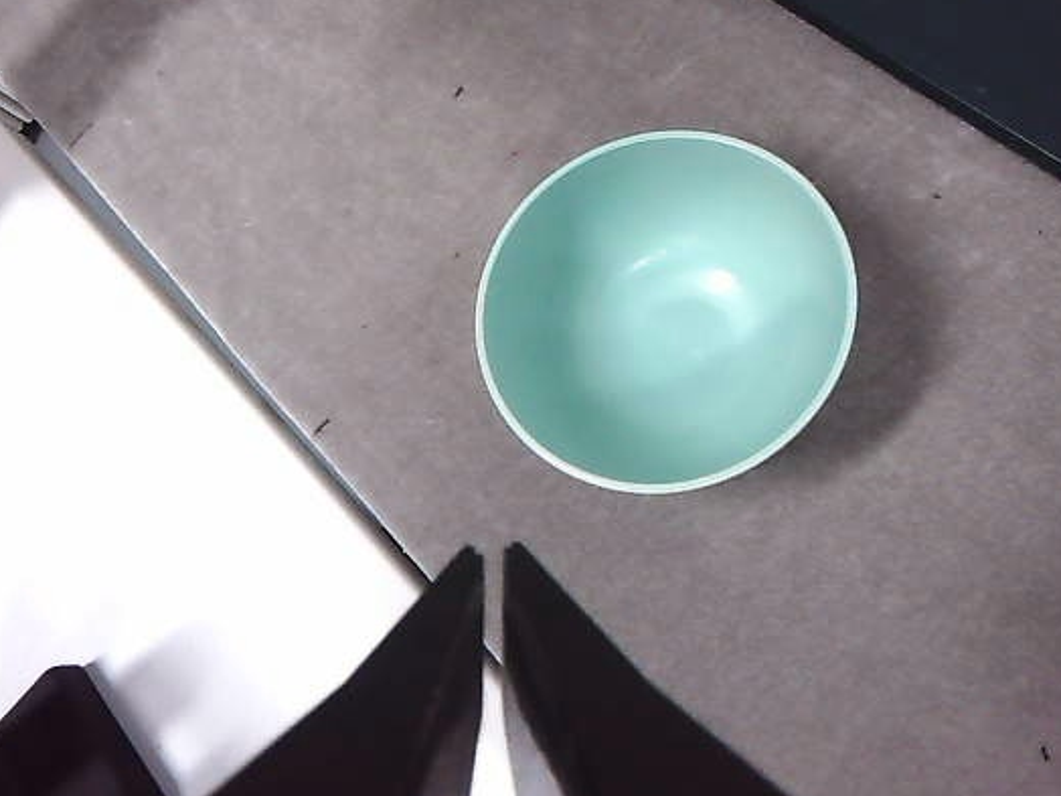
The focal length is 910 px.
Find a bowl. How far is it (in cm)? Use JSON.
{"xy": [669, 308], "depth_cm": 33.8}
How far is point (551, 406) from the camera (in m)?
0.318
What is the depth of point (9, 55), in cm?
51.3
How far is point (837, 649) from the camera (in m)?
0.293
